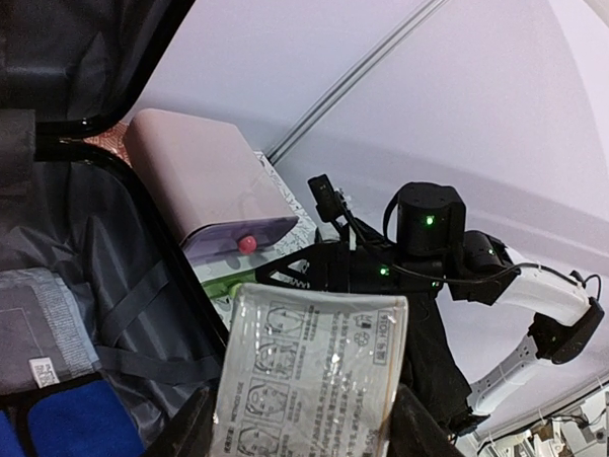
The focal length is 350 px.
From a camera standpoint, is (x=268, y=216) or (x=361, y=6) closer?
(x=268, y=216)

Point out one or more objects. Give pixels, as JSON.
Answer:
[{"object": "clear plastic packet", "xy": [307, 379]}]

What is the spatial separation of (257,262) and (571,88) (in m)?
0.80

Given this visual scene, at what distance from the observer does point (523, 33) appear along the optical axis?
62.4cm

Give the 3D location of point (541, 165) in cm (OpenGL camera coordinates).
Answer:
(55.1, 14.5, -66.5)

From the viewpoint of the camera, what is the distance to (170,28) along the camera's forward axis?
28.8 centimetres

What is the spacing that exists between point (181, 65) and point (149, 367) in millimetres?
438

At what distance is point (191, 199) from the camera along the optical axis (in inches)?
14.04

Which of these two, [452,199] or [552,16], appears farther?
[552,16]

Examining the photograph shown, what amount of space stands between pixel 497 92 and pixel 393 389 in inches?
32.54

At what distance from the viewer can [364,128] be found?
852 millimetres

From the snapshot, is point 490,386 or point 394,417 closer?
point 394,417

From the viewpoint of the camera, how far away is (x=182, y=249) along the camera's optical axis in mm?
329

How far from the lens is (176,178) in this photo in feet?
1.20

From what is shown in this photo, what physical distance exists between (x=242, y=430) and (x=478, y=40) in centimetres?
90.2

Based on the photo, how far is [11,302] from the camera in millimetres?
226

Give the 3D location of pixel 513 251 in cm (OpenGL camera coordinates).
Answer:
(26.3, -2.9, -38.1)

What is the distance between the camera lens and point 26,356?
0.21 m
